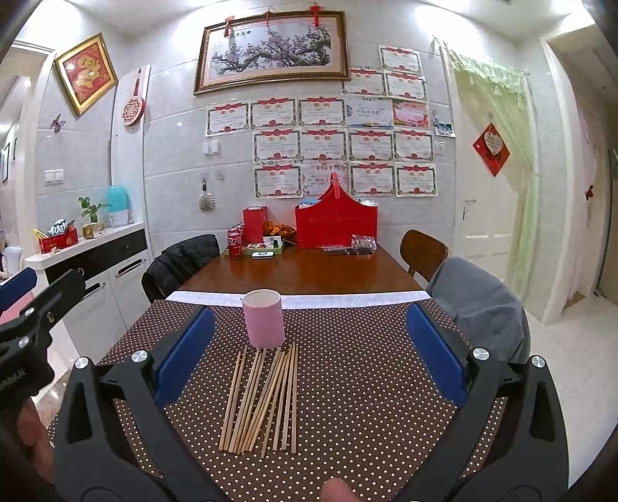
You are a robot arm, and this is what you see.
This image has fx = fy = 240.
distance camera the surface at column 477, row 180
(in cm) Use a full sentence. Seen from the camera, the surface at column 477, row 180 lies at a depth of 139.5 centimetres.
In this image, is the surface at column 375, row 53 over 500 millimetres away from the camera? yes
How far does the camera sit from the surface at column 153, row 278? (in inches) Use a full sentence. The surface at column 153, row 278 lies at roughly 29.8 inches from the camera.
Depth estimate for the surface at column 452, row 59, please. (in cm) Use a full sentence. The z-distance from the camera to the surface at column 452, row 59 is 108.6 centimetres.
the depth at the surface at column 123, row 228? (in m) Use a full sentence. In this image, the depth of the surface at column 123, row 228 is roughly 1.207 metres.
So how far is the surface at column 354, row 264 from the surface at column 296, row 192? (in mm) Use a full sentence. As the crow flies, the surface at column 354, row 264 to the surface at column 296, row 192 is 598 millimetres.
